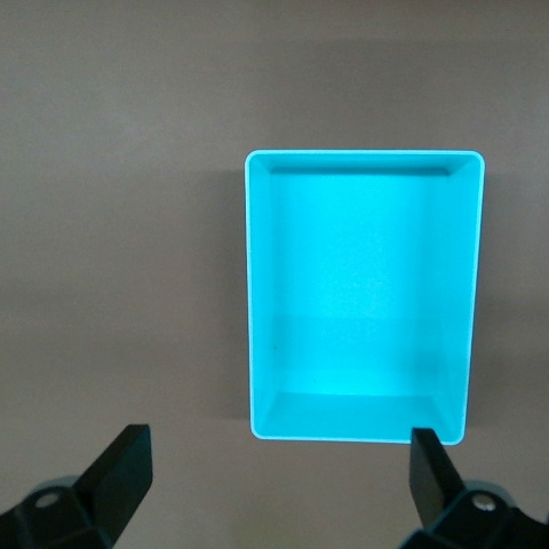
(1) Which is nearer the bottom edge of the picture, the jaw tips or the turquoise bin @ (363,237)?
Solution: the jaw tips
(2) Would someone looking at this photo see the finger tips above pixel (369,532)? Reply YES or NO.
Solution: YES
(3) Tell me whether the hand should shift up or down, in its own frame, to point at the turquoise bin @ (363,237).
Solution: up
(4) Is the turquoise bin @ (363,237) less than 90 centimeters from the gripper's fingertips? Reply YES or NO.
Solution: YES
